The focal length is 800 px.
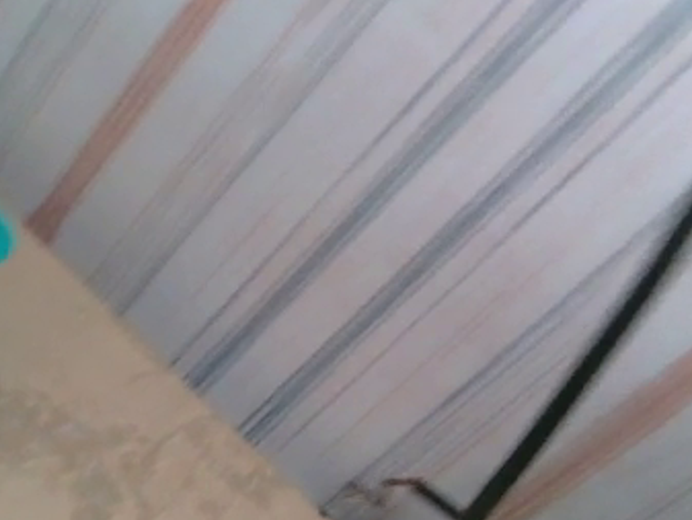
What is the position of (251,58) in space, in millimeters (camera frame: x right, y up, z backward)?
(-84, 178, -711)

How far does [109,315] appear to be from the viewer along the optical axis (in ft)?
2.35

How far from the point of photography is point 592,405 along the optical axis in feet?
2.40

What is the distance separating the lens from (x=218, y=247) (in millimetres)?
761

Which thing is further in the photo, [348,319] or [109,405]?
[348,319]

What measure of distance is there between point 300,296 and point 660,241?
31.3 cm

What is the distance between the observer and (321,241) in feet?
2.43

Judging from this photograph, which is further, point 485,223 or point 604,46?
point 485,223

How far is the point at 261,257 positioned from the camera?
755 millimetres

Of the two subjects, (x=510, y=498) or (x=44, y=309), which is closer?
(x=44, y=309)

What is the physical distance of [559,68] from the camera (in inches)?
26.28

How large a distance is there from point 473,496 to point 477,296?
0.20 metres

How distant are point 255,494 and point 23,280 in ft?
0.89

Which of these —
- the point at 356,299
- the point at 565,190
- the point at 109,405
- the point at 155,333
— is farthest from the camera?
the point at 155,333

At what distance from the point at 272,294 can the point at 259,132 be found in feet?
0.50

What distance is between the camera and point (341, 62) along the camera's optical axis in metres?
0.70

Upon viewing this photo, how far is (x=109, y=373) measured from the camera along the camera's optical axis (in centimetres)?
65.8

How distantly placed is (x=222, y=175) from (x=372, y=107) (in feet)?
0.50

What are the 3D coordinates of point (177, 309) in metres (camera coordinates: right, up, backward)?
(-0.168, -0.049, -0.786)

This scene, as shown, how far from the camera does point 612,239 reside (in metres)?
0.69

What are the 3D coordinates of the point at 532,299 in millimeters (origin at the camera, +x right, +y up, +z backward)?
(161, -34, -718)

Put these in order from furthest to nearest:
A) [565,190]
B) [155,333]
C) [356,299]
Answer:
[155,333] > [356,299] > [565,190]

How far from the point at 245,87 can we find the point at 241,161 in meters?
0.07
